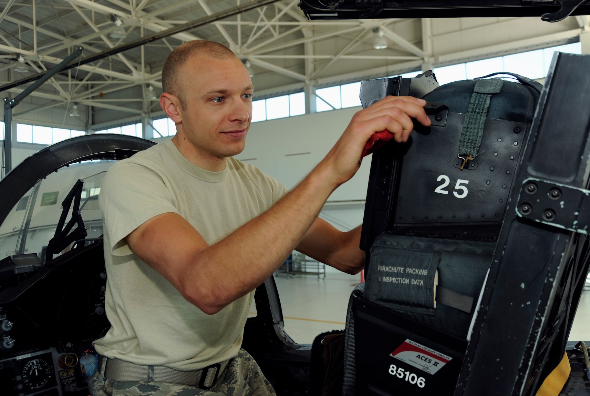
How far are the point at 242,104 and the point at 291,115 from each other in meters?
14.6

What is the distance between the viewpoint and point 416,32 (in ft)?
44.1

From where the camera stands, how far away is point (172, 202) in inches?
60.6

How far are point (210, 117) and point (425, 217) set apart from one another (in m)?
0.80

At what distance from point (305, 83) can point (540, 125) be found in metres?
14.9

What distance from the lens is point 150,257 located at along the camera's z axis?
4.33 ft

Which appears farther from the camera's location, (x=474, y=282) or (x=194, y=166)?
(x=194, y=166)

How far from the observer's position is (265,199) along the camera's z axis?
6.52ft

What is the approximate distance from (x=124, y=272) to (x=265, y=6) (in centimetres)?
1315

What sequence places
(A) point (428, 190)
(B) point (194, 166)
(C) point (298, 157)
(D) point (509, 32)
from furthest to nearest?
(C) point (298, 157)
(D) point (509, 32)
(B) point (194, 166)
(A) point (428, 190)

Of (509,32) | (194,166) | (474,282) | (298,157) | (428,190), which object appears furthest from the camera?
(298,157)

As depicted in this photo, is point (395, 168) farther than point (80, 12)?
No

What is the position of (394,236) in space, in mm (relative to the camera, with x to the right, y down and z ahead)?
(261, 101, 1254)

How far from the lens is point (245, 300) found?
5.95 ft

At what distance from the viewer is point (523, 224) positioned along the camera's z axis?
85 centimetres

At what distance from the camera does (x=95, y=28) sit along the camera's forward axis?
12522mm

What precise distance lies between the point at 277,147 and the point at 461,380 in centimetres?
1437

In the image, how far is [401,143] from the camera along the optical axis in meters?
1.30

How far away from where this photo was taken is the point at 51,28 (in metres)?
15.6

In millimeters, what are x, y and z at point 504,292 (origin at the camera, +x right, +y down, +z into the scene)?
(384, 173, 870)

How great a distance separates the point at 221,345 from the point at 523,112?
1217mm

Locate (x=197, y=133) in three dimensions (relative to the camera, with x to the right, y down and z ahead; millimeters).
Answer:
(-336, -224, 1660)

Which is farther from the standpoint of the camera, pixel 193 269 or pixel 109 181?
pixel 109 181
